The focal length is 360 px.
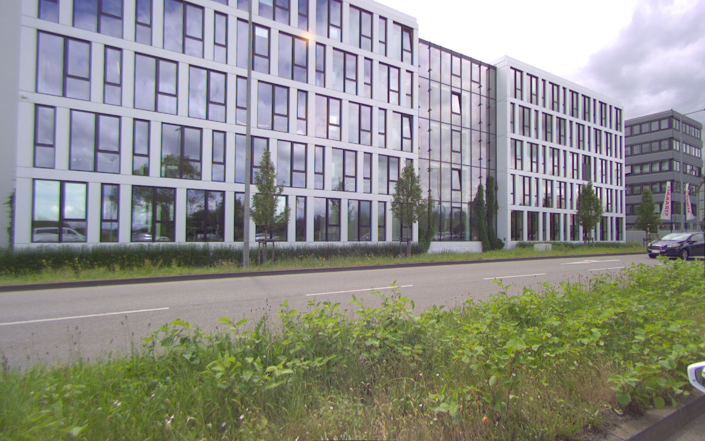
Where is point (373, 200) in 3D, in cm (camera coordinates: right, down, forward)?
(142, -170, 2778)

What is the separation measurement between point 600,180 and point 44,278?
54354mm

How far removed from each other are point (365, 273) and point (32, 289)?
8015 mm

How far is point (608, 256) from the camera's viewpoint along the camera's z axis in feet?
59.3

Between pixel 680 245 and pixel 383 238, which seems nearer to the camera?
pixel 680 245

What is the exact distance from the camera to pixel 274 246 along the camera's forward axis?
890 inches

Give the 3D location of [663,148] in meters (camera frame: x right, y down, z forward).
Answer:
(50.82, -11.82, 59.56)

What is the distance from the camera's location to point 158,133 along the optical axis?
20.3m

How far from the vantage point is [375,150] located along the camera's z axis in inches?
1100

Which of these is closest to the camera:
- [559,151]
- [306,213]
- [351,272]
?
[351,272]

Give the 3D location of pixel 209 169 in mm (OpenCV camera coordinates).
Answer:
(-8735, -3113, 21696)

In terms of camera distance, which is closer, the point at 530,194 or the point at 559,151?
the point at 530,194

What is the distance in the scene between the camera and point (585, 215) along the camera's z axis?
33444mm

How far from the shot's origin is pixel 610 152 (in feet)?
157

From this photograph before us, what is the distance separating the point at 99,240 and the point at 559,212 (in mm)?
43046

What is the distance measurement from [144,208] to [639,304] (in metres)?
21.6

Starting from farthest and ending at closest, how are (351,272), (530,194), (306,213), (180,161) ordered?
(530,194), (306,213), (180,161), (351,272)

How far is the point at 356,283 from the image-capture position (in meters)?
9.06

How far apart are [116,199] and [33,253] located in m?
4.24

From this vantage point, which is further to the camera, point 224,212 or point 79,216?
point 224,212

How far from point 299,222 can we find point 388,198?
771cm

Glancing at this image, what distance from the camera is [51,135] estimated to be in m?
17.9

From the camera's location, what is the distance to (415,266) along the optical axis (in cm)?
1305
